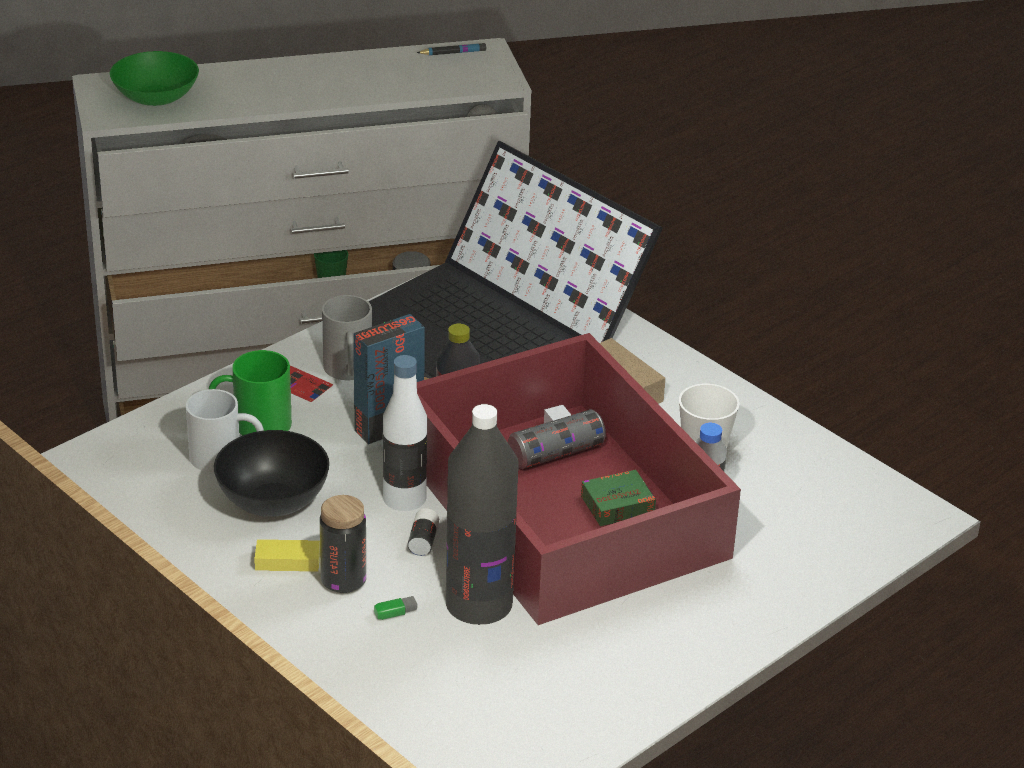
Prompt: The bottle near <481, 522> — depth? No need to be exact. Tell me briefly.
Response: Somewhere near 2.8 m.

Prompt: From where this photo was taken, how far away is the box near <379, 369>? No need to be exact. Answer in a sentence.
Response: I'd say 3.1 m.

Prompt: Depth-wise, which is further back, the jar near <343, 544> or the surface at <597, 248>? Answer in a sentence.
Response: It would be the surface at <597, 248>.

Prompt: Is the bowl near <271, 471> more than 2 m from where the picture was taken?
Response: yes

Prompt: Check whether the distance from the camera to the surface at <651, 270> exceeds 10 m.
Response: no

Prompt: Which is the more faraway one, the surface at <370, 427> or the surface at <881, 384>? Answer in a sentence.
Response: It would be the surface at <881, 384>.

